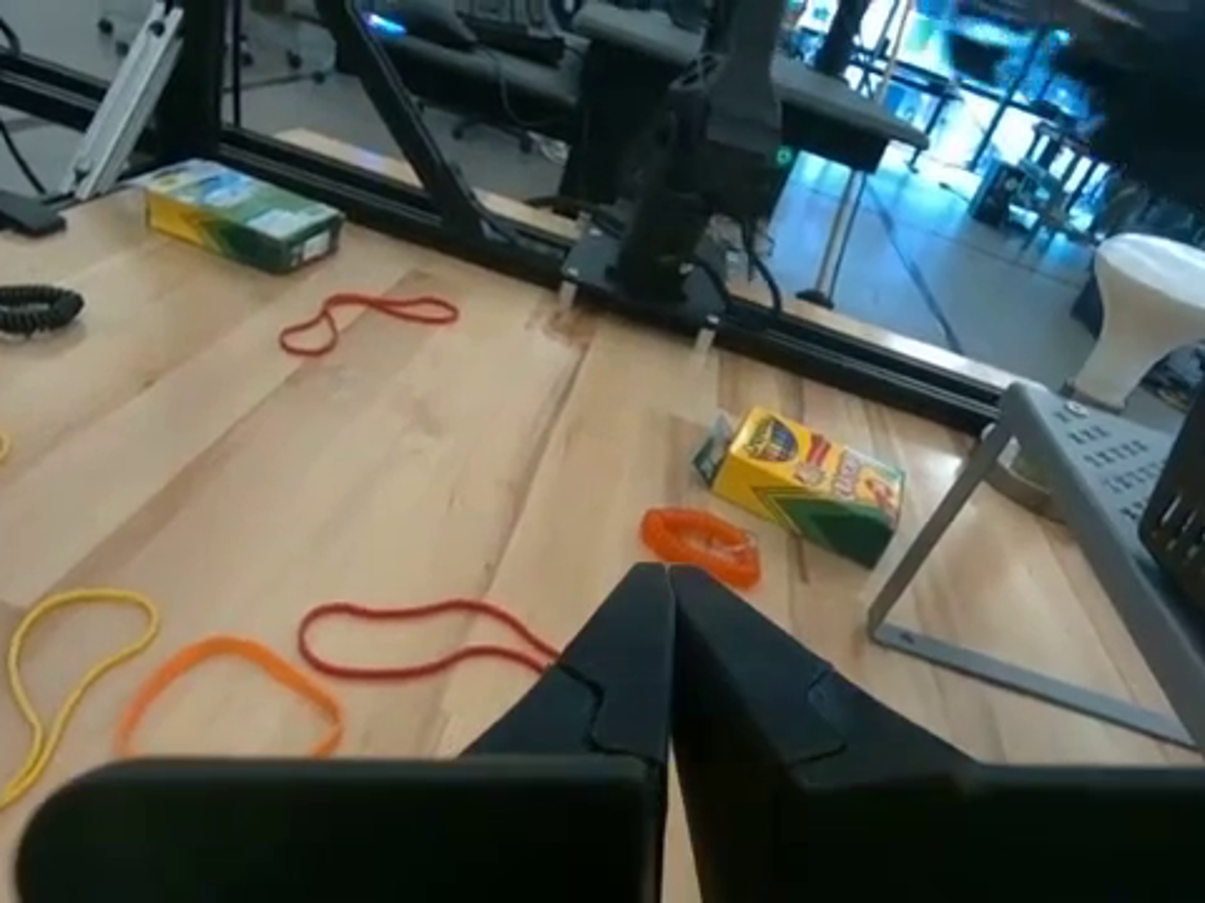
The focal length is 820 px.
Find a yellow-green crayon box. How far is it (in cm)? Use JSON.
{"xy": [812, 485], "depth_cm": 43.2}
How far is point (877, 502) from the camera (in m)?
0.435
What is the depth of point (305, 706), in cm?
26.6
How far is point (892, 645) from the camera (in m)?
0.383
